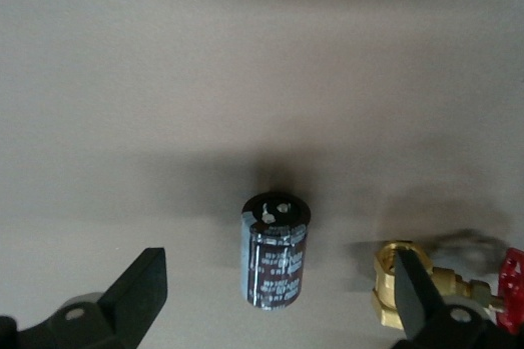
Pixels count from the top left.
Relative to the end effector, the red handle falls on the right.
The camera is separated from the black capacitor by 6.4 inches.
